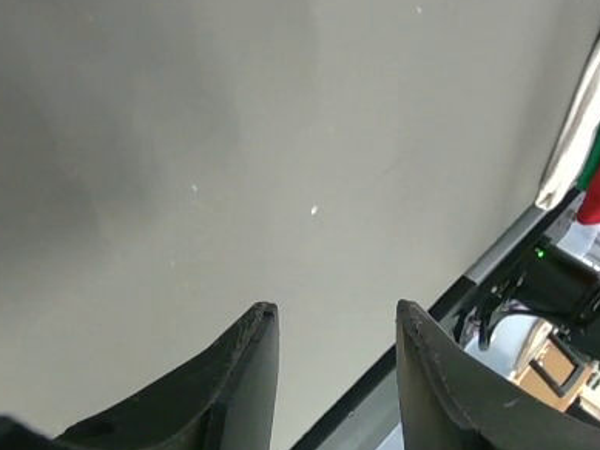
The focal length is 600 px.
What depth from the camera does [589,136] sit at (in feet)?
1.377

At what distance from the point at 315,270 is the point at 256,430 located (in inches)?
5.86

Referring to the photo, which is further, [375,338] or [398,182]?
[375,338]

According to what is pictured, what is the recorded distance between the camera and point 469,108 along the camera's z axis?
28.4 cm

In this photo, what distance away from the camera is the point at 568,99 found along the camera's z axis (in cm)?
39.6

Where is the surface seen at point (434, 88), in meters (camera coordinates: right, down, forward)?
(0.055, -0.056, 0.247)

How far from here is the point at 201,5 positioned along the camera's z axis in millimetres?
140

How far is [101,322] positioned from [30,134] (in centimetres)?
6.7

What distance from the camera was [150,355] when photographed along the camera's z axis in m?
0.202

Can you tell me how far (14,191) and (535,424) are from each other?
0.112 m

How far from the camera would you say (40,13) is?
0.115m

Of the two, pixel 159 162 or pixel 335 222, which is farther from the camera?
pixel 335 222

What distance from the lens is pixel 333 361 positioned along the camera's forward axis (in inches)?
13.25

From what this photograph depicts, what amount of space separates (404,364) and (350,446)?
0.363 metres

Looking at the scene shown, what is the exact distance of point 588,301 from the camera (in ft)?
1.596

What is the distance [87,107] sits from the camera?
0.133 meters

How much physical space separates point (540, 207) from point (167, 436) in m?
0.471

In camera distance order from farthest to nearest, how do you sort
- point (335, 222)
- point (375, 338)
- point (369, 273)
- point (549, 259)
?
point (549, 259) > point (375, 338) > point (369, 273) > point (335, 222)

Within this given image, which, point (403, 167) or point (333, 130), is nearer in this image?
point (333, 130)

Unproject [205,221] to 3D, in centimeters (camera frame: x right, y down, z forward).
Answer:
(-2.8, -0.1, 18.5)

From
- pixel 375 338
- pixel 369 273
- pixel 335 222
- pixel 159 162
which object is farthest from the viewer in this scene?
pixel 375 338

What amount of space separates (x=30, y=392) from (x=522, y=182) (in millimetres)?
355

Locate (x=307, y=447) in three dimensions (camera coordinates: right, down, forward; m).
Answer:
(0.005, 0.147, 0.393)
